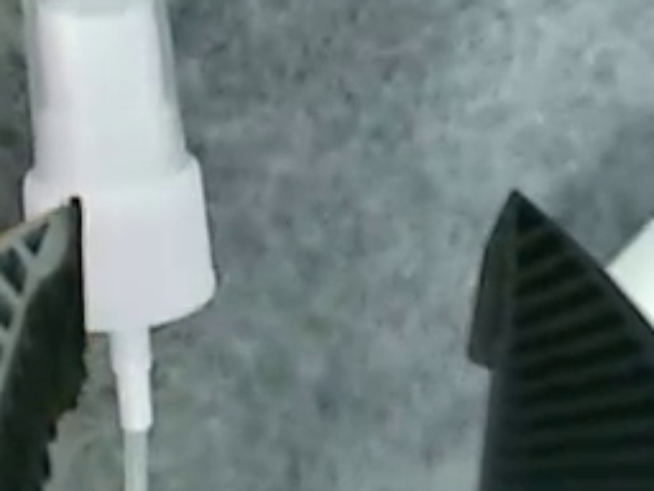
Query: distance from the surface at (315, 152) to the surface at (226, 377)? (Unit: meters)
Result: 0.034 meters
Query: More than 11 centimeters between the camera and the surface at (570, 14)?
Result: Yes
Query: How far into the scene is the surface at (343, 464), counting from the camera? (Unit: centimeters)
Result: 16.3 centimeters
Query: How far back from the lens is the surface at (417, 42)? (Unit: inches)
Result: 5.7 inches
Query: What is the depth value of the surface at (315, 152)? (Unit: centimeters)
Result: 14.8 centimeters
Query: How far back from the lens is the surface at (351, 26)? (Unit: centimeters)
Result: 14.3 centimeters
